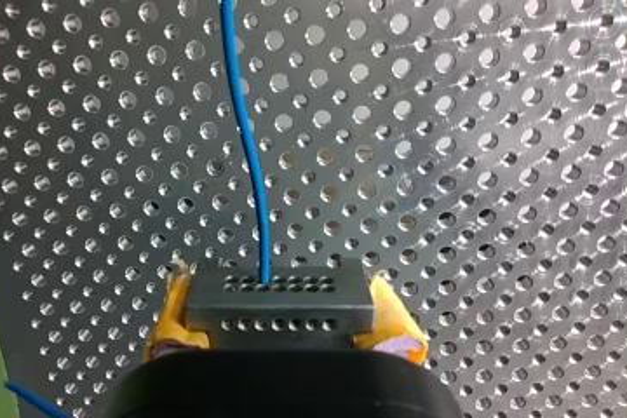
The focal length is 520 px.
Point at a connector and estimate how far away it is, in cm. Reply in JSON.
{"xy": [283, 316], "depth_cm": 11.6}
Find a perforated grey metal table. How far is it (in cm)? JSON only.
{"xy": [509, 175], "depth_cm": 26.7}
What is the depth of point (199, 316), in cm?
11.7
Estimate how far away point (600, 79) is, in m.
0.247
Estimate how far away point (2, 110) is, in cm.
28.5
